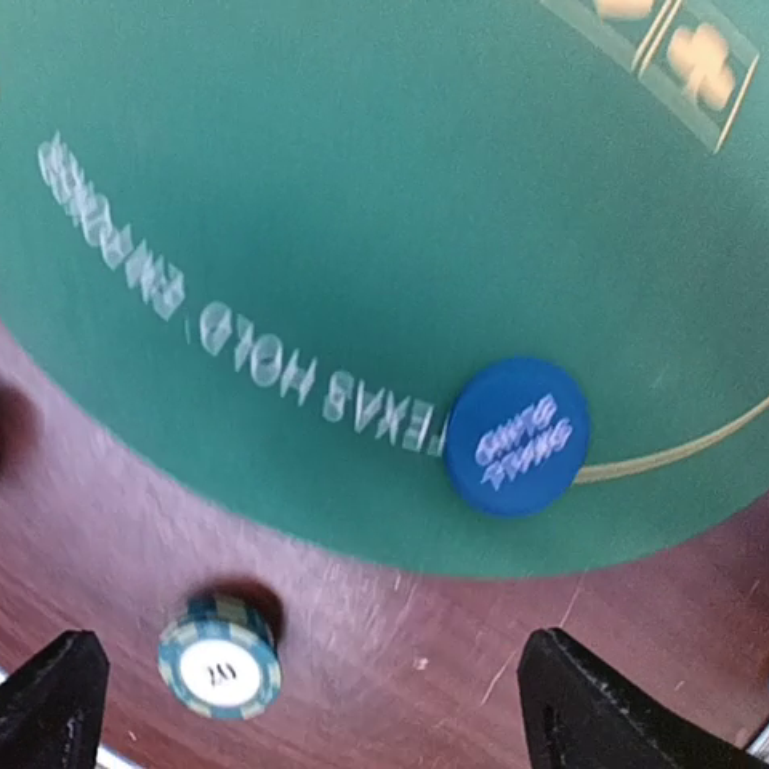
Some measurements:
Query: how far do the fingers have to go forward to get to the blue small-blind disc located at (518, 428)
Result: 7.6 cm.
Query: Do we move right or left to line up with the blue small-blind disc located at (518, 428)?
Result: Right.
